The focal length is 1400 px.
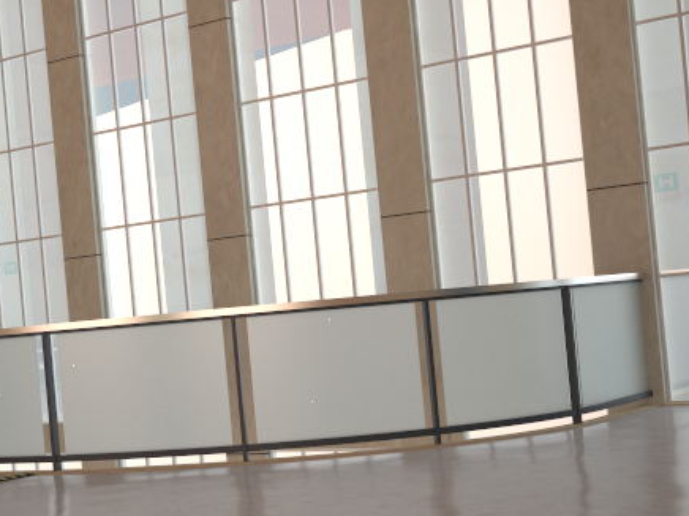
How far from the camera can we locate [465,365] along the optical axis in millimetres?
16067

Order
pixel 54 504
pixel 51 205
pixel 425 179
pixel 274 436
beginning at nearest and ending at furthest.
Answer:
pixel 54 504, pixel 274 436, pixel 425 179, pixel 51 205

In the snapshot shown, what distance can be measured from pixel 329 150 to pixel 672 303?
5819mm

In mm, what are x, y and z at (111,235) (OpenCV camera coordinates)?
(-4048, -385, 24065)

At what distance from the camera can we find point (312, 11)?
71.2 ft

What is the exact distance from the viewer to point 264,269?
22.3m

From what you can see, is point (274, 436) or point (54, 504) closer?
point (54, 504)

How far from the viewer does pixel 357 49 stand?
2125cm

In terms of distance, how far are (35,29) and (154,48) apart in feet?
9.37

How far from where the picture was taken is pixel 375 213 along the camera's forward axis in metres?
21.1

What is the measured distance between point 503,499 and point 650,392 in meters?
7.74

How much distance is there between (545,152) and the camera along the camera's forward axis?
1963cm

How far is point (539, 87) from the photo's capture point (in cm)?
1966

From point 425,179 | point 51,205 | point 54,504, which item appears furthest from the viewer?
point 51,205

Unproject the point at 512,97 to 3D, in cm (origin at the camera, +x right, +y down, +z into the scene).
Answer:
(234, -226, 1989)

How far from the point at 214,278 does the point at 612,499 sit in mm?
12537

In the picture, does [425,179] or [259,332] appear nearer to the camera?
[259,332]

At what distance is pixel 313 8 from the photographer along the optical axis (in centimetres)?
2167

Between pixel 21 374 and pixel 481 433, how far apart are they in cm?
699

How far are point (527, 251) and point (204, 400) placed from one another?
236 inches

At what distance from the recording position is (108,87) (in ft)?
78.8

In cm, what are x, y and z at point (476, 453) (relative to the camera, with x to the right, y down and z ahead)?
(138, 207, 1483)
